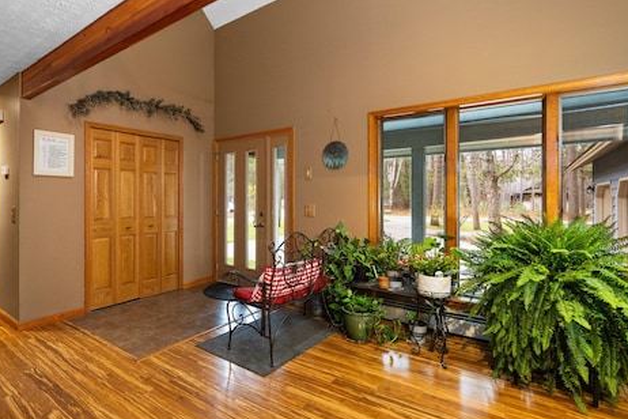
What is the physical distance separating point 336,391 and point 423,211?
197 cm

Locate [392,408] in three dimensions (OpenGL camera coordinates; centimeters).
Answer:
(45, -120, -226)

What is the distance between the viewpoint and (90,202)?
141 inches

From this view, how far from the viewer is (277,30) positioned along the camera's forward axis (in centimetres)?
439

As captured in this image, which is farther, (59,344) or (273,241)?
(273,241)

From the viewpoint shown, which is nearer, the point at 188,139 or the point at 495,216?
the point at 495,216

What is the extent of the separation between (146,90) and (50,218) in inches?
72.9

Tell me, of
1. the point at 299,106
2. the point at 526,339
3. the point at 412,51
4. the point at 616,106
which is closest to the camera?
the point at 526,339

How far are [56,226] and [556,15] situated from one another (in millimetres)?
4778

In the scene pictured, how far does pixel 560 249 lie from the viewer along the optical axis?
7.67ft

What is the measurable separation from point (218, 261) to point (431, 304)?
306 centimetres

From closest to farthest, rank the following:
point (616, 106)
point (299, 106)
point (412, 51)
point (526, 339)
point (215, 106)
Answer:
point (526, 339)
point (616, 106)
point (412, 51)
point (299, 106)
point (215, 106)

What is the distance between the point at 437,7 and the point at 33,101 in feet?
12.9

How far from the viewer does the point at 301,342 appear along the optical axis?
313 cm

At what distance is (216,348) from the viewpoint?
290cm

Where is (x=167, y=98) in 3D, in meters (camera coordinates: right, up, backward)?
(-1.90, 1.43, -4.35)

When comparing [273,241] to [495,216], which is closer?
[495,216]

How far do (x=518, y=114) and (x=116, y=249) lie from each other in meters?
4.25

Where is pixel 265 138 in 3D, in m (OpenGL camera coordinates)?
(-0.64, 0.91, -4.49)

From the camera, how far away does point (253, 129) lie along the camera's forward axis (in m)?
4.61

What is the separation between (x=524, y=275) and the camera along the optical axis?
2.29m

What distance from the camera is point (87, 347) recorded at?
9.19 feet

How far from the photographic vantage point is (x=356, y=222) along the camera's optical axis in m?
3.87
